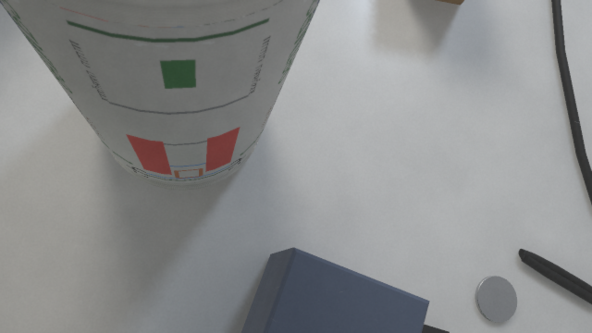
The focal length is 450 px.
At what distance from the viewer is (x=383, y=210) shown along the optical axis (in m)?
0.205

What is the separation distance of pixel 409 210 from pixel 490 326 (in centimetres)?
6.3

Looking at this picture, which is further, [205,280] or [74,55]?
[205,280]

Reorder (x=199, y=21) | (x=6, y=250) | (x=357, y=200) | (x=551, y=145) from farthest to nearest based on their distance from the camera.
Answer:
1. (x=551, y=145)
2. (x=357, y=200)
3. (x=6, y=250)
4. (x=199, y=21)

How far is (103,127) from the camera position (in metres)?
0.123

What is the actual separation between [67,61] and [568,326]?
23.2 centimetres

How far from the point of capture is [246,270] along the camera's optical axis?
186 millimetres

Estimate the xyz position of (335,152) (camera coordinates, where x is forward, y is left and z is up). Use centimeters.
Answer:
(20.6, -1.8, 0.7)

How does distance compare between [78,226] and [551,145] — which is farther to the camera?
[551,145]

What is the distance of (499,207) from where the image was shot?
0.712 ft

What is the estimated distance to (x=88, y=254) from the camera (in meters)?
0.175

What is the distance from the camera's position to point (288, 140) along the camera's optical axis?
7.99 inches

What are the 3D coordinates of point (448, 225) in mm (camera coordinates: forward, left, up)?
(209, -71, -27)

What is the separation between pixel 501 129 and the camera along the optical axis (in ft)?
0.747

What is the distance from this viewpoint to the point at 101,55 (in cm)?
7.5

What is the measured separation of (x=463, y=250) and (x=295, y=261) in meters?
0.104

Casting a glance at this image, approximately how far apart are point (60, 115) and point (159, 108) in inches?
4.43
